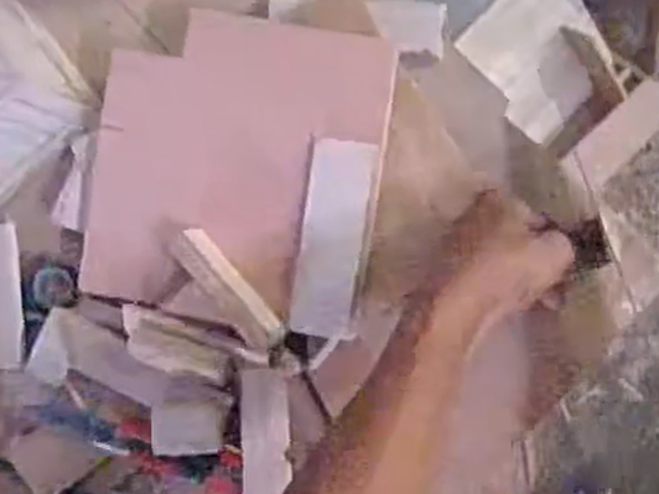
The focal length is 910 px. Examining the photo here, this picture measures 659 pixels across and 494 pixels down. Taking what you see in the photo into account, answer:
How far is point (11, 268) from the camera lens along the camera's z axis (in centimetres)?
63.9

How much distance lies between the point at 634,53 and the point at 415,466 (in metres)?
1.024

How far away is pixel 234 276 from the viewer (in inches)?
22.67

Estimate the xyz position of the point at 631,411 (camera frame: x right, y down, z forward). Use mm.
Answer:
(444, 242, 1280)

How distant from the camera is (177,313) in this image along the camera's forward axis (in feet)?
1.905

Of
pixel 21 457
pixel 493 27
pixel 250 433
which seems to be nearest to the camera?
pixel 250 433

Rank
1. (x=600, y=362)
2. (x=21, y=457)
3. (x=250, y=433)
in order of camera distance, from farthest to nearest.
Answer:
(x=600, y=362)
(x=21, y=457)
(x=250, y=433)

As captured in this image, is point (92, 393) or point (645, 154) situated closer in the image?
point (92, 393)

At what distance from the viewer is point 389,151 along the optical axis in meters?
0.574

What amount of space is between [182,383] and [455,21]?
65.8cm

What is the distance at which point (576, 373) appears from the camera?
51.47 inches

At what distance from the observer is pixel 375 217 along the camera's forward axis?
577mm

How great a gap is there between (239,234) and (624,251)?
2.881 feet

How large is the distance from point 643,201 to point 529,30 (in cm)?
32.1

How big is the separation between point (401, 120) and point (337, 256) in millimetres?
95

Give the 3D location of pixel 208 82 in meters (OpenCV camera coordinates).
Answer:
(-0.073, -0.102, 0.594)

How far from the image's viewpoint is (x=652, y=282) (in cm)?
129.9

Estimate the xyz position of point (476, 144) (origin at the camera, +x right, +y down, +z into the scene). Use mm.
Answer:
(97, -68, 595)

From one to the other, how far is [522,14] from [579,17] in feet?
0.317

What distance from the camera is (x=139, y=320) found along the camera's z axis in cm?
58.9

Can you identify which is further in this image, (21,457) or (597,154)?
(597,154)

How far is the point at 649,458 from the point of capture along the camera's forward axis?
126.3cm

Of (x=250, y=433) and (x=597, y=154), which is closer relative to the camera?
(x=250, y=433)
